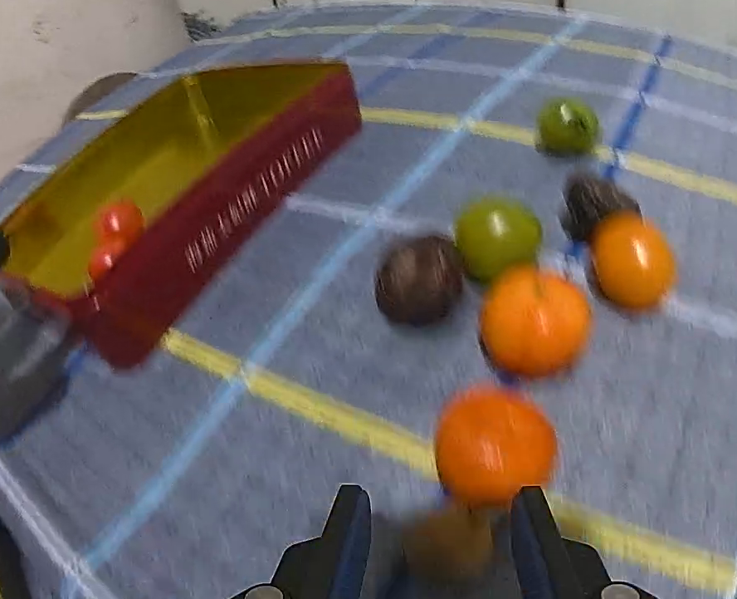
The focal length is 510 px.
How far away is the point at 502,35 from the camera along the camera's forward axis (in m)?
0.47

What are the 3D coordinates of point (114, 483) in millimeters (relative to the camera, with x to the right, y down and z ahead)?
(-109, 72, 185)

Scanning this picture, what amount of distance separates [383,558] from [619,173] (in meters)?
0.24

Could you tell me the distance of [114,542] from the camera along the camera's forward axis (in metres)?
0.16

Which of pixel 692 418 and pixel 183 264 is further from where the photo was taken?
pixel 183 264

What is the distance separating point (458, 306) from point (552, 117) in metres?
0.14

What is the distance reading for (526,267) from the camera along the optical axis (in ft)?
0.67

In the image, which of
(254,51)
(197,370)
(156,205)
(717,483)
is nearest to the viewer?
(717,483)

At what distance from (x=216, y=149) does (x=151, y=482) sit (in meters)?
0.27

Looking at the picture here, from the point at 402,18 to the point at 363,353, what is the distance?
0.51m

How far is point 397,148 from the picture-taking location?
320 millimetres

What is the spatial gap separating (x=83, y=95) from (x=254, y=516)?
181.5 cm

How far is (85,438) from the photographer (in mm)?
206

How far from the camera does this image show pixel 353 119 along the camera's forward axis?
13.23 inches

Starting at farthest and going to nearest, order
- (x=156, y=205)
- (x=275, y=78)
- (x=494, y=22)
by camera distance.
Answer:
(x=494, y=22)
(x=275, y=78)
(x=156, y=205)

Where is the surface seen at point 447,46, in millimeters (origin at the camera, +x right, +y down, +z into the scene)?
(70, -254, 459)

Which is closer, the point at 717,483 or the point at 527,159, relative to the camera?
the point at 717,483

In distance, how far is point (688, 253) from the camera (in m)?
0.21

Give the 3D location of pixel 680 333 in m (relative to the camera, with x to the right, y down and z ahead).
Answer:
(0.128, 0.011, 0.182)

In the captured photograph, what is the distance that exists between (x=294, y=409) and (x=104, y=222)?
0.625ft

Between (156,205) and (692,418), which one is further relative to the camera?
(156,205)

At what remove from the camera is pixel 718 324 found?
18.1 centimetres

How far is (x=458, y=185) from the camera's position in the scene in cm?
27.9
